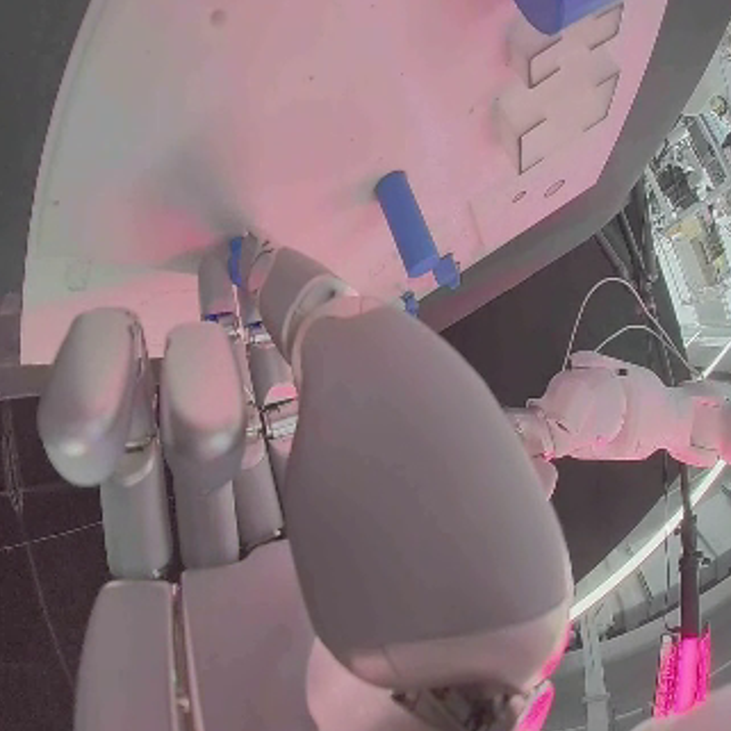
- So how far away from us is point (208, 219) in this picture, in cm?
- In this image, the depth of point (208, 219) is roughly 11.7 centimetres.
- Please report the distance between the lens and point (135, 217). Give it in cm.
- The camera is separated from point (135, 217) by 9.4 centimetres.
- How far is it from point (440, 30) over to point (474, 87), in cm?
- The direct distance between point (440, 30) and point (474, 87) works out to 3.7 centimetres.
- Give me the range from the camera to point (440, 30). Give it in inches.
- Relative to the camera, point (440, 30) sits at a depth of 3.3 inches.
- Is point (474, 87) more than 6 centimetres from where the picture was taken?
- yes
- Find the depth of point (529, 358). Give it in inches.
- From the viewpoint of this photo, point (529, 358) is 28.4 inches away.
